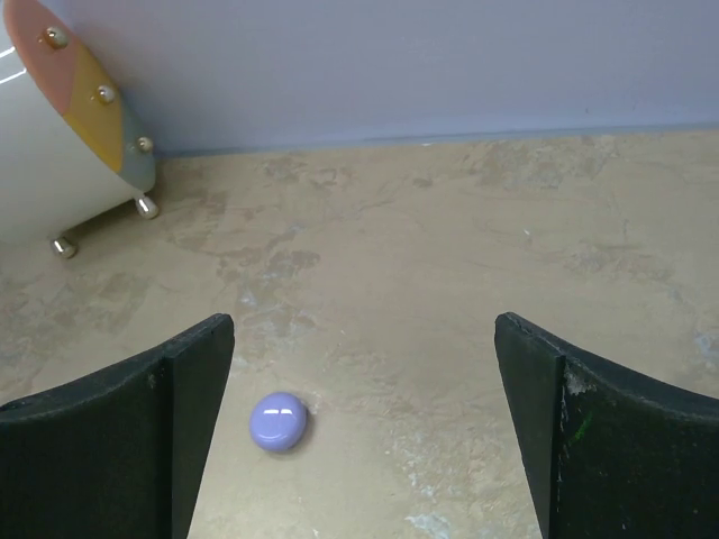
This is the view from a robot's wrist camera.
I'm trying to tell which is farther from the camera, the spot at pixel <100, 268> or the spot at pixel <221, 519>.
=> spot at pixel <100, 268>
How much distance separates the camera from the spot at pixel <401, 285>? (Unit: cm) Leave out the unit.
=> 44.1
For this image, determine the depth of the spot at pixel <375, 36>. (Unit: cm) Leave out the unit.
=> 48.2
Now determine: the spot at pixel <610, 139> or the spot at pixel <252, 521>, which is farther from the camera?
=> spot at pixel <610, 139>
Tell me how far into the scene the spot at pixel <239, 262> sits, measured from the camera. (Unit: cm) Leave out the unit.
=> 51.2
